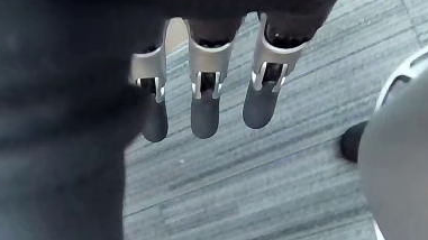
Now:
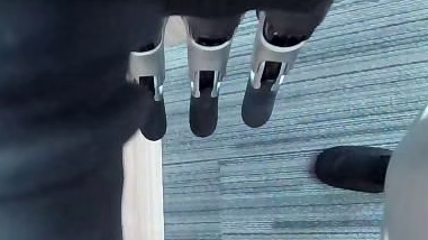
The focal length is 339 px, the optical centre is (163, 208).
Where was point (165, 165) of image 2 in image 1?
hidden
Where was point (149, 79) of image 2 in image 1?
on the gripper
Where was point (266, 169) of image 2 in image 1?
[203, 202]
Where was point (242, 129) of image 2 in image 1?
[171, 171]
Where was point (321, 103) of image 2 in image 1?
[231, 132]
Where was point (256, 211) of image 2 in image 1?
out of view
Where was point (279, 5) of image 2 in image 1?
on the gripper
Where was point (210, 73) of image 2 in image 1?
on the gripper
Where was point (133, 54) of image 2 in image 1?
on the gripper
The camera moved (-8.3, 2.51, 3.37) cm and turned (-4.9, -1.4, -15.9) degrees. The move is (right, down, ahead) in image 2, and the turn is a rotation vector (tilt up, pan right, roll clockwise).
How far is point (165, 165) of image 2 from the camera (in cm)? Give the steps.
Same point in image 1: hidden, so can't triangulate
Depth by eye ≈ 66.1 cm
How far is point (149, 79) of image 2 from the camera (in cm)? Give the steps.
Same point in image 1: it moves with the camera, so can't triangulate
Depth by eye ≈ 13.1 cm
